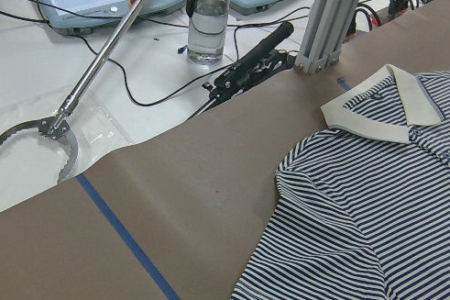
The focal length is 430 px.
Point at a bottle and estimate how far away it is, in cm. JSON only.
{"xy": [207, 3], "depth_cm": 72.8}
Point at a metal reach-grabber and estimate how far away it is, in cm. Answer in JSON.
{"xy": [52, 127], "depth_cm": 66.9}
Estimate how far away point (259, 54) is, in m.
0.737
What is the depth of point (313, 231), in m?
0.468
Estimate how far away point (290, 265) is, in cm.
44.1
